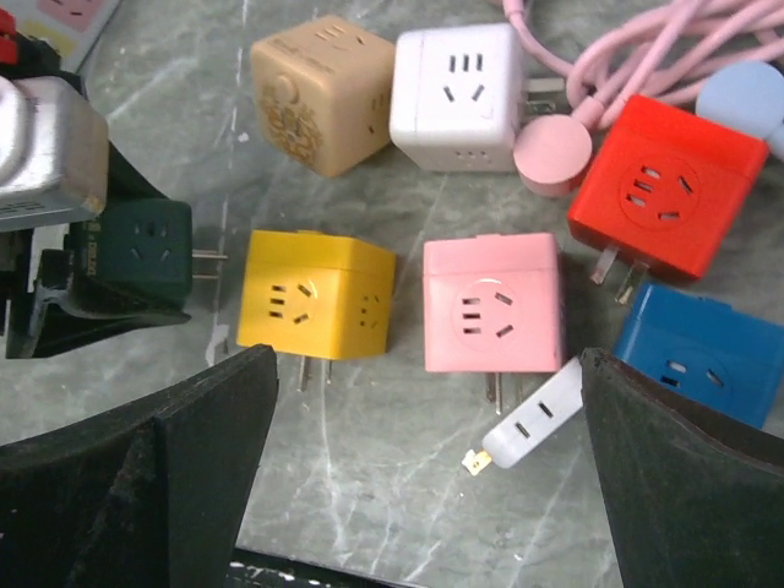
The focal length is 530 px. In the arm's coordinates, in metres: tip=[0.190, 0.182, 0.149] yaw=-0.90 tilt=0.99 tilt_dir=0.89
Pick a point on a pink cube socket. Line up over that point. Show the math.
Pink cube socket: at (493, 321)
Spot straight below the gripper: (495, 351)
Gap right in the image ≈ 0.000 m
Gap up in the image ≈ 0.013 m
Image right, in the arm's axes = (cos(yaw), sin(yaw)) = (cos(-0.90), sin(-0.90)) = (0.622, -0.783)
Image up, in the arm's axes = (-sin(yaw), cos(yaw)) = (0.783, 0.622)
Move = gap right × image right + gap up × image up = 0.000 × (0.622, -0.783) + 0.013 × (0.783, 0.622) = (0.010, 0.008) m
Goal = tip + move = (0.190, 0.182) + (0.010, 0.008) = (0.200, 0.190) m
Distance to move = √(0.010² + 0.008²) = 0.013 m
Lined up already (within 0.02 m)? 0.013 < 0.02, so yes
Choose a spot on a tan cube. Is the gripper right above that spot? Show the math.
Tan cube: at (320, 64)
Spot straight below the gripper: (495, 351)
Gap right in the image ≈ -0.076 m
Gap up in the image ≈ 0.132 m
Image right, in the arm's axes = (cos(yaw), sin(yaw)) = (cos(-0.90), sin(-0.90)) = (0.622, -0.783)
Image up, in the arm's axes = (-sin(yaw), cos(yaw)) = (0.783, 0.622)
Move = gap right × image right + gap up × image up = -0.076 × (0.622, -0.783) + 0.132 × (0.783, 0.622) = (0.056, 0.142) m
Goal = tip + move = (0.190, 0.182) + (0.056, 0.142) = (0.246, 0.324) m
Distance to move = √(0.056² + 0.142²) = 0.153 m
Lined up (within 0.02 m)? 0.153 ≥ 0.02, so no
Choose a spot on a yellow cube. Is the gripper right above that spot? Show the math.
Yellow cube: at (320, 276)
Spot straight below the gripper: (495, 351)
Gap right in the image ≈ -0.083 m
Gap up in the image ≈ 0.035 m
Image right, in the arm's axes = (cos(yaw), sin(yaw)) = (cos(-0.90), sin(-0.90)) = (0.622, -0.783)
Image up, in the arm's axes = (-sin(yaw), cos(yaw)) = (0.783, 0.622)
Move = gap right × image right + gap up × image up = -0.083 × (0.622, -0.783) + 0.035 × (0.783, 0.622) = (-0.024, 0.087) m
Goal = tip + move = (0.190, 0.182) + (-0.024, 0.087) = (0.166, 0.269) m
Distance to move = √((-0.024)² + 0.087²) = 0.090 m
Lined up (within 0.02 m)? 0.090 ≥ 0.02, so no
